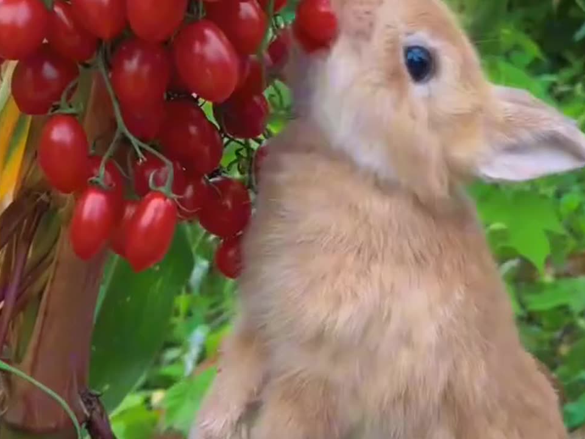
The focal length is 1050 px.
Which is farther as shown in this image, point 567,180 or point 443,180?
point 567,180

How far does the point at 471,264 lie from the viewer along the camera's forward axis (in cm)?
58

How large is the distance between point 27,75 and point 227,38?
0.09m

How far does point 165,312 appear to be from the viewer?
2.48 ft

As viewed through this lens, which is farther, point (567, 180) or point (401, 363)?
point (567, 180)

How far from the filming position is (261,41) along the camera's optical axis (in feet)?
1.60

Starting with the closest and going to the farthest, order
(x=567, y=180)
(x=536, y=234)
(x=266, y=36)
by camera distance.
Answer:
(x=266, y=36)
(x=536, y=234)
(x=567, y=180)

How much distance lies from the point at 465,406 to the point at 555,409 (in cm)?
11

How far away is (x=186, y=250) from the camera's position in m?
0.76

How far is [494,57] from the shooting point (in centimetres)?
113

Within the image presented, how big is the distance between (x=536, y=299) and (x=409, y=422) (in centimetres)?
70

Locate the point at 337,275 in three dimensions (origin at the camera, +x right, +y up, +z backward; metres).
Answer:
(0.02, -0.03, -0.54)

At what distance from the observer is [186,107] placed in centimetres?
51

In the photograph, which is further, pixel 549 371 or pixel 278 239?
pixel 549 371

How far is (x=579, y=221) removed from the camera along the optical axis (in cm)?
145

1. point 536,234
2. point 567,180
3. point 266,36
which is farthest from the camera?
point 567,180

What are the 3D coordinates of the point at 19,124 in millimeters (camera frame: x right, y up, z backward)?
(-148, 52, -574)

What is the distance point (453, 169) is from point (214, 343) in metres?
0.50

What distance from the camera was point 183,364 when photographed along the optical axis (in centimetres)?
122

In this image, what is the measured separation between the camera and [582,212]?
1502 mm

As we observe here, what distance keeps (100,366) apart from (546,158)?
34cm

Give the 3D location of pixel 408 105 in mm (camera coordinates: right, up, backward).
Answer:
(63, 62, -566)

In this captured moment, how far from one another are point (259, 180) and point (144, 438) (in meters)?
0.41
